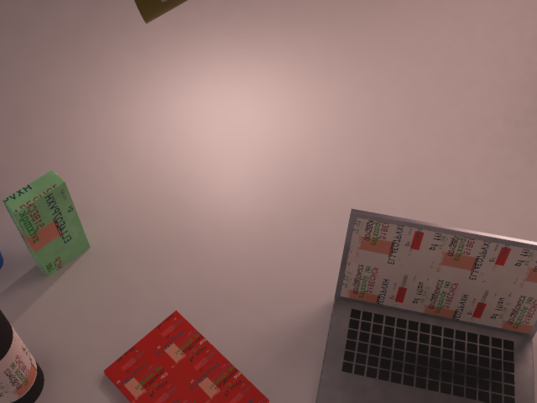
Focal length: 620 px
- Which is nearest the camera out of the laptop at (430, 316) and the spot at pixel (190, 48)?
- The laptop at (430, 316).
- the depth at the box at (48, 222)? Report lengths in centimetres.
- 99.9 cm.
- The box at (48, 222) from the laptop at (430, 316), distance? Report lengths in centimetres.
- 64.0 cm.
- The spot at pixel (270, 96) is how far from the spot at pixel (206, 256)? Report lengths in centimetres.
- 43.0 cm.
